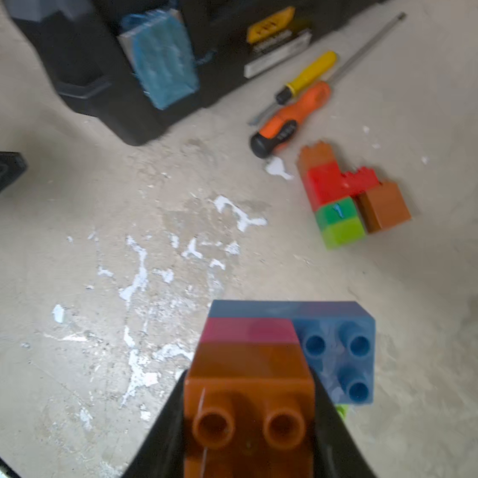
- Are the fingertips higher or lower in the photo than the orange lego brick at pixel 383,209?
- The fingertips are lower in the photo.
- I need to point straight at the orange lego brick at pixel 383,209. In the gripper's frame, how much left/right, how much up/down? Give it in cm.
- The sideways and vertical offset from the gripper's axis to the orange lego brick at pixel 383,209 is 13.4 centimetres right and 2.8 centimetres down.
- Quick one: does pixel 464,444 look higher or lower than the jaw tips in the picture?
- In the picture, pixel 464,444 appears lower than the jaw tips.
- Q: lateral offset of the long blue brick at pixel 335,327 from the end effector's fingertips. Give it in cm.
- The sideways correction needed to align the end effector with the long blue brick at pixel 335,327 is 3.4 centimetres right.
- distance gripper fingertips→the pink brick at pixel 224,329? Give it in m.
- The gap from the gripper tips to the pink brick at pixel 224,329 is around 0.018 metres.
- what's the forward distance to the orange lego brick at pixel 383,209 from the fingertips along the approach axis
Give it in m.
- Along where the gripper points, the separation between its tips and the orange lego brick at pixel 383,209 is 0.193 metres.
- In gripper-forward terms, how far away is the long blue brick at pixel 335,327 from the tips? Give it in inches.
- The approach depth from the fingertips to the long blue brick at pixel 335,327 is about 0.7 inches.
